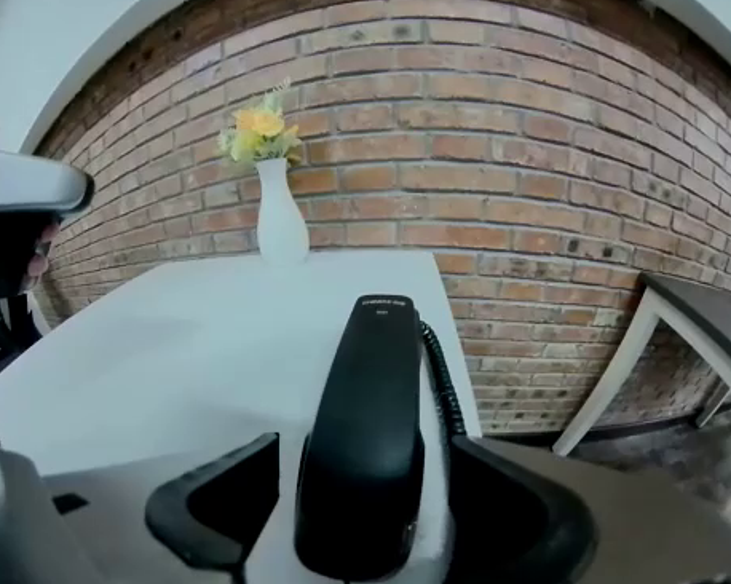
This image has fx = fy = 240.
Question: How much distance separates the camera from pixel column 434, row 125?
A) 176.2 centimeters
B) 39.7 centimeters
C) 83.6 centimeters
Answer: B) 39.7 centimeters

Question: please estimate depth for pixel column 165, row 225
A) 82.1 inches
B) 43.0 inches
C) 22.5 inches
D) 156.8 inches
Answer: C) 22.5 inches

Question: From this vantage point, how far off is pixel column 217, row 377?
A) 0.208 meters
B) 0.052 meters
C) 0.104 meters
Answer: A) 0.208 meters

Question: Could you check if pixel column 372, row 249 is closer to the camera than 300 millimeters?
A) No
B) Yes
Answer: A) No

